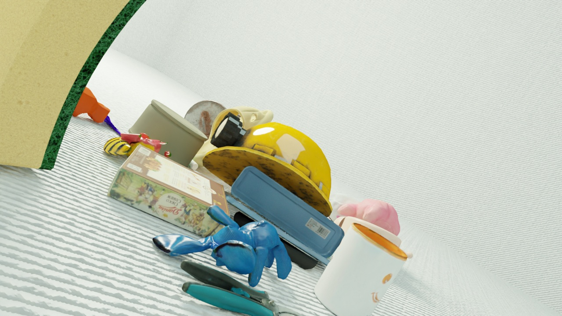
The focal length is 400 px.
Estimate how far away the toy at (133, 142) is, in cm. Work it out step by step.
Opposite edges: (104, 144), (166, 144)
True size ≈ 9.8 cm
Size in the image = 166 − 104 = 62 px
Distance from the camera = focal length × true size ÷ size in the image = 400 × 9.8 ÷ 62 = 63.2 cm
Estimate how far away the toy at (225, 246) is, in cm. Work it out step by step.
Opposite edges: (165, 234), (283, 278)
True size ≈ 14.1 cm
Size in the image = √((283 − 165)² + (278 − 234)²) = 126 px
Distance from the camera = focal length × true size ÷ size in the image = 400 × 14.1 ÷ 126 = 44.8 cm
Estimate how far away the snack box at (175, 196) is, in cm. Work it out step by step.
Opposite edges: (123, 163), (229, 213)
True size ≈ 16.1 cm
Size in the image = √((229 − 123)² + (213 − 163)²) = 117 px
Distance from the camera = focal length × true size ÷ size in the image = 400 × 16.1 ÷ 117 = 55.0 cm
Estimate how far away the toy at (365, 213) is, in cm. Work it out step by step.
Opposite edges: (332, 201), (398, 222)
True size ≈ 17.9 cm
Size in the image = √((398 − 332)² + (222 − 201)²) = 69 px
Distance from the camera = focal length × true size ÷ size in the image = 400 × 17.9 ÷ 69 = 103.8 cm
